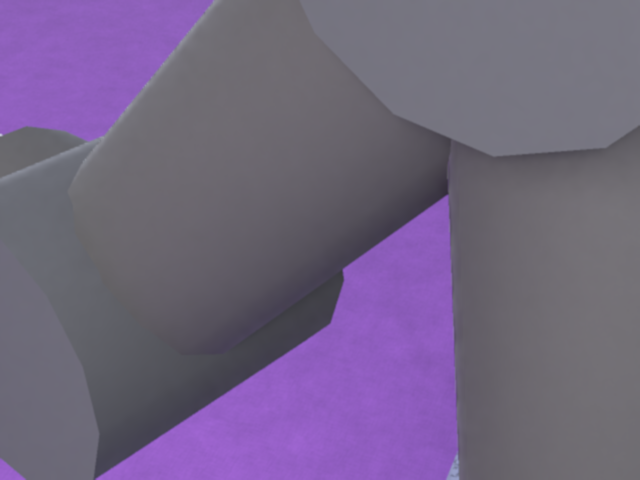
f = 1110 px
Query: Relative to the spot at 337,59, how far back does the spot at 6,428 sit?
Options: 0.145 meters | 0.254 meters
Result: 0.145 meters
Query: What distance is the spot at 562,130 from the camera at?
Options: 0.195 meters | 0.095 meters
Result: 0.195 meters
Query: dist the spot at 283,406 to the spot at 369,130?
Options: 1.257 meters | 2.366 meters
Result: 1.257 meters
Query: So which is further, the spot at 369,130 or the spot at 283,406?
Options: the spot at 369,130 | the spot at 283,406
Result: the spot at 283,406
Query: What's the camera's distance to the spot at 303,347?
Options: 0.976 meters | 2.599 meters | 1.592 meters
Result: 1.592 meters
